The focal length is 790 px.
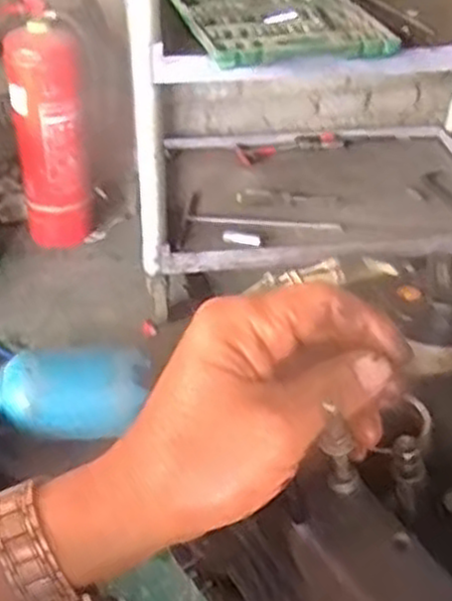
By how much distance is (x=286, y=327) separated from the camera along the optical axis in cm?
29.1

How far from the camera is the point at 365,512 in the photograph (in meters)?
0.294

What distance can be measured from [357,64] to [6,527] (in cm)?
96.4

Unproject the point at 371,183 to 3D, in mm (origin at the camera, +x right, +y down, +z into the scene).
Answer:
(268, -215, 1463)

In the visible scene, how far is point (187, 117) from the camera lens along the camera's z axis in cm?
165.3

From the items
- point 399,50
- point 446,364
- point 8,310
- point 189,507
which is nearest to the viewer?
point 189,507

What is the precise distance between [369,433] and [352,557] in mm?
47

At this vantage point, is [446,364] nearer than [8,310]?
Yes

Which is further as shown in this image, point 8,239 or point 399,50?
point 8,239

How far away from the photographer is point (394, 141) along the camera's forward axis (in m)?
1.578

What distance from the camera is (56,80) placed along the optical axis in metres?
1.353

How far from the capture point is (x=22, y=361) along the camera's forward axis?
1125mm

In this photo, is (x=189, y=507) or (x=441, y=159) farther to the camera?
(x=441, y=159)

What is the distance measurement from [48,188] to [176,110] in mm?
346

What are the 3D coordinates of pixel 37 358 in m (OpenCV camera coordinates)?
(-0.273, 0.084, 1.130)

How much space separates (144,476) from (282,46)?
90.3 cm

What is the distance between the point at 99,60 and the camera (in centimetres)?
147.1

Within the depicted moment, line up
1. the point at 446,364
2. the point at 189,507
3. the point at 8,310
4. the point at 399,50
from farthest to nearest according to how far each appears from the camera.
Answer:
the point at 8,310 > the point at 399,50 > the point at 446,364 > the point at 189,507

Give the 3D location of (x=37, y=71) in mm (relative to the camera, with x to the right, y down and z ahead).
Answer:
(-314, -380, 1309)

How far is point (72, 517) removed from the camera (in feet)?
0.919

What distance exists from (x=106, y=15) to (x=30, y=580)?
52.80 inches

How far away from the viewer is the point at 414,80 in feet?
5.729

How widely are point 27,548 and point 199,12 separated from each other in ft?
3.376
